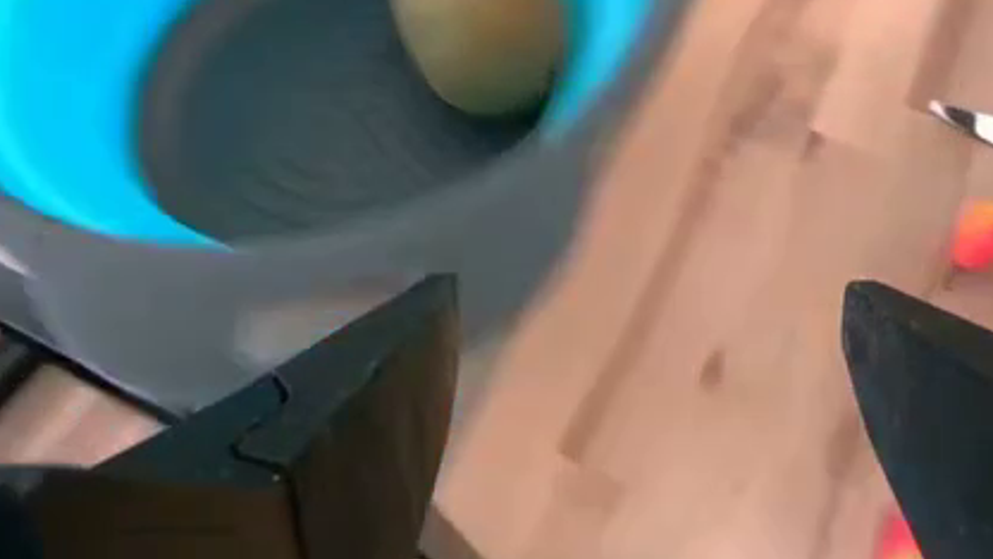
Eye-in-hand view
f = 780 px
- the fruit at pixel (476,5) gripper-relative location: Left 4.1 cm, then up 2.5 cm, then forward 12.6 cm.
